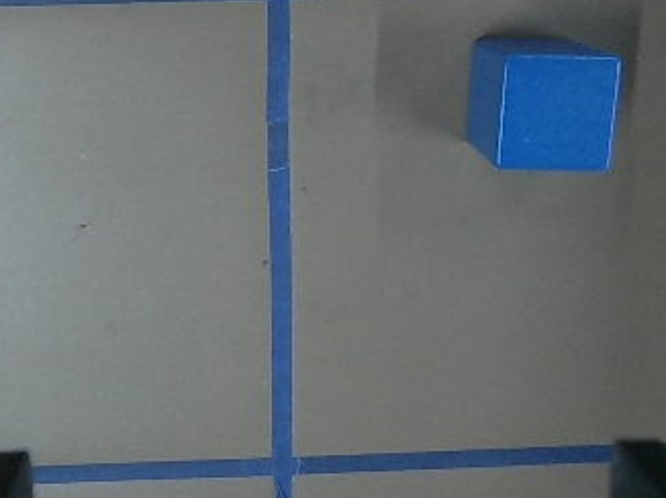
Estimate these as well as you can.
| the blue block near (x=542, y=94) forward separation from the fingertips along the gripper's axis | 23.6 cm |
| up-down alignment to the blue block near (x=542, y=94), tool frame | 4.4 cm up |
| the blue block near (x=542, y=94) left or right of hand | right |
